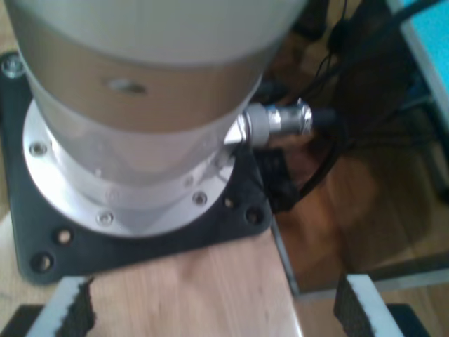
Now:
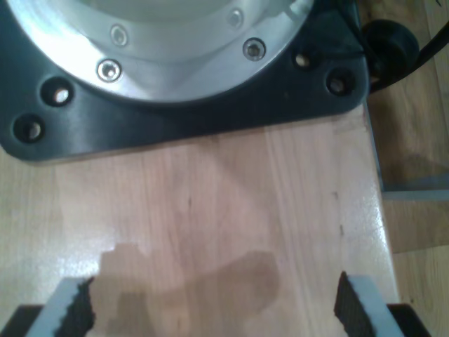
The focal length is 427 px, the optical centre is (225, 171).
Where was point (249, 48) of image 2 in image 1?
[196, 198]
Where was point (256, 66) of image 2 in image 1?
[201, 209]
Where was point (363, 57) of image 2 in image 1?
[266, 199]
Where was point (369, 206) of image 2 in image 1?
[283, 295]
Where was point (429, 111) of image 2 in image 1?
[327, 224]
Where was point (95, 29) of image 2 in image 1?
moved
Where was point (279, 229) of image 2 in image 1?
[224, 320]
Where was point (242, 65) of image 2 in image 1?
[192, 209]
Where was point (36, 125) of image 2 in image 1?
[46, 259]
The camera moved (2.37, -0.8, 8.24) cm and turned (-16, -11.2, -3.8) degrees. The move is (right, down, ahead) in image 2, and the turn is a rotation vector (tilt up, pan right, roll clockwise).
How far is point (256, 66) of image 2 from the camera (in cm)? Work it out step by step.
Match in image 1: (201, 209)
Lens distortion: small
With the camera's turn undone = (201, 209) rotated by (16, 11.2, 3.8) degrees = (287, 89)
Disparity in x = 287 - 256 = 31 px
Pixels from centre = 287 - 225 = 62 px
Depth = (focal length × move right - pixels from centre × move ahead) / disparity = (427 × 2.37 - 62 × 8.24) / 31 = (1011.99 - 510.88) / 31 = 501.11 / 31 = 16.2 cm
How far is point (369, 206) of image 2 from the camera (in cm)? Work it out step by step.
Match in image 1: (283, 295)
Lens distortion: small
With the camera's turn undone = (283, 295) rotated by (16, 11.2, 3.8) degrees = (363, 181)
Disparity in y = 181 - 206 = -25 px
Pixels from centre = 181 - 171 = 10 px
Depth = (focal length × move down - pixels from centre × move ahead) / disparity = (427 × (-0.8) - 10 × 8.24) / (-25) = (-341.6 - 82.4) / (-25) = -424 / (-25) = 17.0 cm
